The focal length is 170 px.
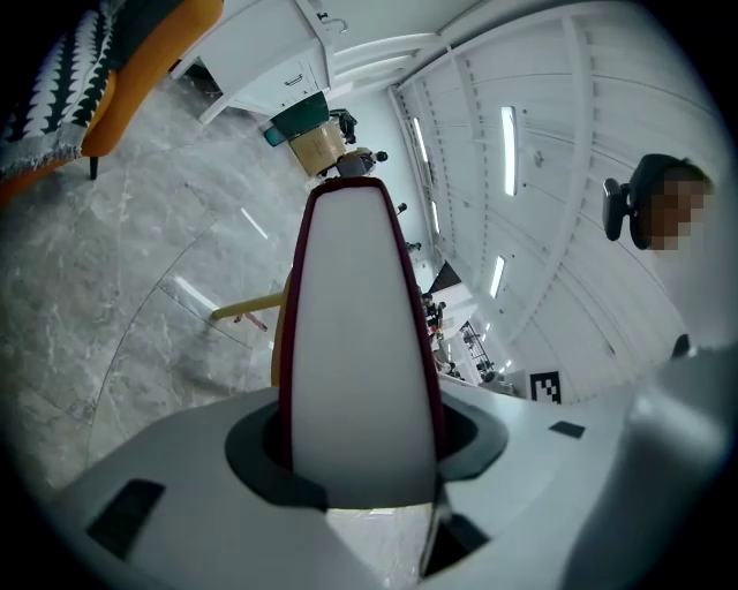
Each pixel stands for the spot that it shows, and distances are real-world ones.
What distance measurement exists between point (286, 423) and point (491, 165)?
386.6 centimetres

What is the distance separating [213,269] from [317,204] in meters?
0.682

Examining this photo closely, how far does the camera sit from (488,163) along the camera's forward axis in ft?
7.546

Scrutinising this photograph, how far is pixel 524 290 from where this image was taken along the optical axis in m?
2.743

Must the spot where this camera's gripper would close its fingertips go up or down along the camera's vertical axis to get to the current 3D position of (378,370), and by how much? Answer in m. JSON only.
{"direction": "up", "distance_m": 0.021}

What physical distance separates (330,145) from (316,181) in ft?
2.311

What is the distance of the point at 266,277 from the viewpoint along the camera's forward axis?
0.814 metres

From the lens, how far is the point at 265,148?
1170 millimetres

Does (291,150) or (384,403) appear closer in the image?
(384,403)

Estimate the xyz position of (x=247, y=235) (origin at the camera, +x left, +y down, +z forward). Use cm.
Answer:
(60.4, -29.1, 75.4)

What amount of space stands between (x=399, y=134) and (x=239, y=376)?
235.60 inches

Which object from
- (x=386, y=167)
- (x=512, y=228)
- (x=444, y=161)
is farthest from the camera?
(x=386, y=167)

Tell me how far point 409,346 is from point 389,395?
23 millimetres

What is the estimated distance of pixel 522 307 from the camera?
2869 mm

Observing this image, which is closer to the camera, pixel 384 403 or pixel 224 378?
pixel 384 403

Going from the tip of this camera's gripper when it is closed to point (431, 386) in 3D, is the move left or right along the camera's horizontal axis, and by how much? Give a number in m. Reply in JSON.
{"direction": "right", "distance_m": 0.019}

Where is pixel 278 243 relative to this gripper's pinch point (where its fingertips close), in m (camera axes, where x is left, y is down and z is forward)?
(0.571, -0.368, 0.903)

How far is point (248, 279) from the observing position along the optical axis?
68.7 cm

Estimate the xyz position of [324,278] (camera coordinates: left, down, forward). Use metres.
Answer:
(0.022, -0.008, 0.090)

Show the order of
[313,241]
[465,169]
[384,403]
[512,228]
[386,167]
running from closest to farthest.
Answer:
[384,403] → [313,241] → [512,228] → [465,169] → [386,167]

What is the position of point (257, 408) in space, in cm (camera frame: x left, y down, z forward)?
(5.2, 5.4, 6.5)

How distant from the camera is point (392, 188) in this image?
5019 mm

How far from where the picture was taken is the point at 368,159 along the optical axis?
2593mm

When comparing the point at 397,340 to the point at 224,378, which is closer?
the point at 397,340

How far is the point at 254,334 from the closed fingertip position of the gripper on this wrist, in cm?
68.7

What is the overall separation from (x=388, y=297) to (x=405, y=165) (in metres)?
6.002

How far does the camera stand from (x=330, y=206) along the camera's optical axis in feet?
0.354
